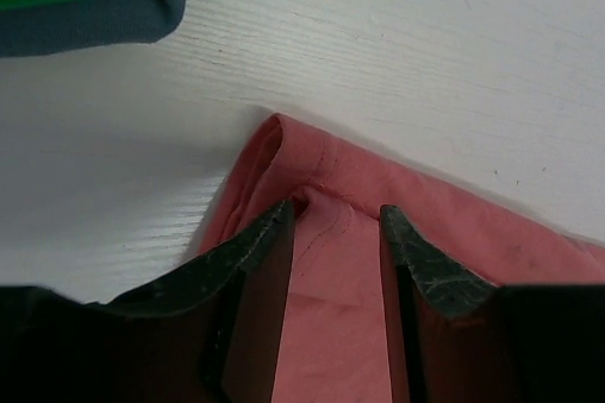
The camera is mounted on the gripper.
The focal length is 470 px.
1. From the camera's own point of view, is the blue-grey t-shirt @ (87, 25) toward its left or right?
left
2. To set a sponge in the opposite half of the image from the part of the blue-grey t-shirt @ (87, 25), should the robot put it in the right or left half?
right
